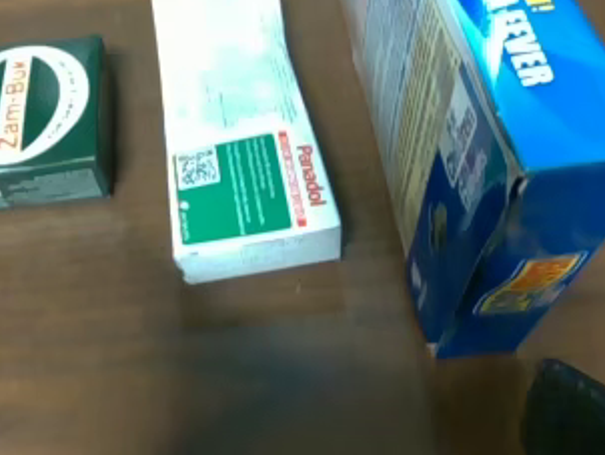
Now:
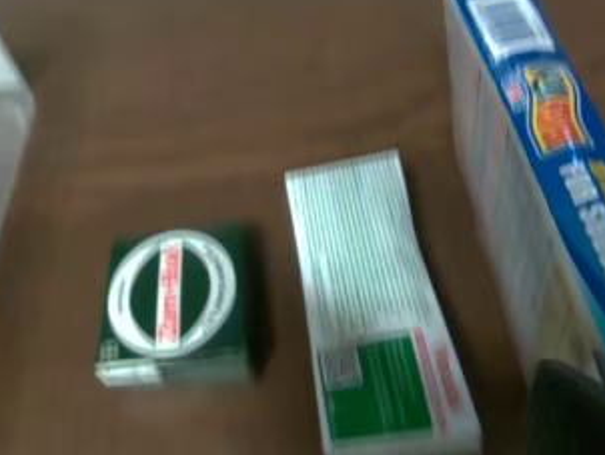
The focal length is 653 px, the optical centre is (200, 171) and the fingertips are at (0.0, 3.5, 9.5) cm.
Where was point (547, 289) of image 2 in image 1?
[417, 37]
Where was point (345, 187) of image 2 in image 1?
[215, 0]
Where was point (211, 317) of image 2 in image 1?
[58, 123]
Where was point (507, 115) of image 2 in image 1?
out of view
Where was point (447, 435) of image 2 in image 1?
[307, 228]
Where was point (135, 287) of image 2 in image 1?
out of view
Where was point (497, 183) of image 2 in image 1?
out of view
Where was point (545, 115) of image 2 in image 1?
out of view
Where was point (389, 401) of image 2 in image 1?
[247, 200]
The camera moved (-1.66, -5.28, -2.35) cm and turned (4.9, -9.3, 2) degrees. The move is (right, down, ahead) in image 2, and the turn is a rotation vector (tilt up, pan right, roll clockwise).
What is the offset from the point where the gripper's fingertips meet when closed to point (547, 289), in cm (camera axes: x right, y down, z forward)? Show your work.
In image 1: (417, 37)
Lens distortion: small
Corrected for the turn = (417, 37) rotated by (-4.9, 9.3, -2) degrees = (534, 77)
Shift in y = 77 - 289 = -212 px
Pixels from centre = 77 - 171 = -94 px
Depth = (focal length · move down - pixels from centre · move ahead) / shift = (653 · (-5.28) - (-94) · (-2.35)) / (-212) = (-3447.84 - 220.9) / (-212) = -3668.74 / (-212) = 17.3 cm
Right of the camera = (x - centre x) · depth / focal length = (547 - 200) · 17.3 / 653 = 9.2 cm
Down from the camera = (y - centre y) · depth / focal length = (289 - 171) · 17.3 / 653 = 3.1 cm
Offset = (right, down, depth) - fingertips = (9.2, 3.1, 17.3) - (0.0, 3.5, 9.5) = (9.2, -0.4, 7.8) cm
Would closing now pinch that exact spot? no
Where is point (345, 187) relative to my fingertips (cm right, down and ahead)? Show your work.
In image 1: (215, 0)
Lens distortion: small
Corrected for the turn = (215, 0) rotated by (-4.9, 9.3, -2) degrees = (316, 54)
Shift in y = 54 - 187 = -133 px
Pixels from centre = 54 - 171 = -117 px
Depth = (focal length · move down - pixels from centre · move ahead) / shift = (653 · (-5.28) - (-117) · (-2.35)) / (-133) = (-3447.84 - 274.95) / (-133) = -3722.79 / (-133) = 28.0 cm
Right of the camera = (x - centre x) · depth / focal length = (345 - 200) · 28.0 / 653 = 6.2 cm
Down from the camera = (y - centre y) · depth / focal length = (187 - 171) · 28.0 / 653 = 0.7 cm
Offset = (right, down, depth) - fingertips = (6.2, 0.7, 28.0) - (0.0, 3.5, 9.5) = (6.2, -2.8, 18.5) cm
Would closing now pinch that exact spot? no
